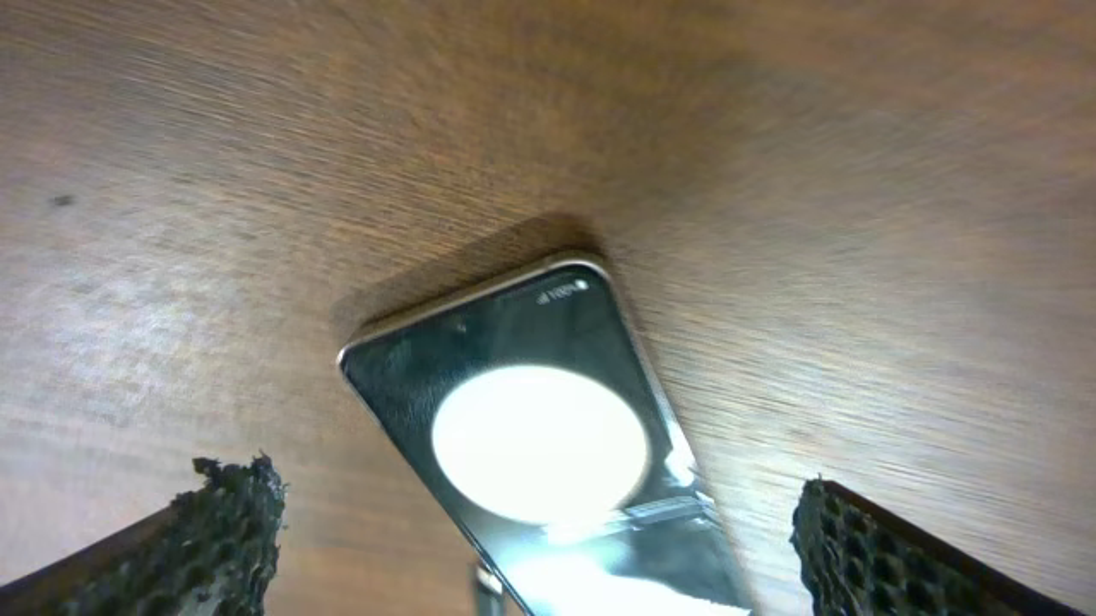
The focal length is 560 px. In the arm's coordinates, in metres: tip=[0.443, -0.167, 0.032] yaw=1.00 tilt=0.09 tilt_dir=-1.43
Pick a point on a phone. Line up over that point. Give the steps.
Phone: pixel (500, 377)
Going straight down, the gripper lands at: (556, 375)
Error right in the picture ≈ -0.013 m
Error up in the picture ≈ -0.001 m
Picture right, in the arm's axes = (cos(yaw), sin(yaw)) = (cos(1.00), sin(1.00)) = (0.540, 0.841)
Picture up, in the arm's axes = (-sin(yaw), cos(yaw)) = (-0.841, 0.540)
Move = error right × picture right + error up × picture up = -0.013 × (0.540, 0.841) + (-0.001) × (-0.841, 0.540) = (-0.006, -0.011) m
Target = tip + move = (0.443, -0.167) + (-0.006, -0.011) = (0.437, -0.178) m
Distance to move = √((-0.006)² + (-0.011)²) = 0.013 m
Lined up to begin with (within 0.02 m)? 0.013 < 0.02, so yes
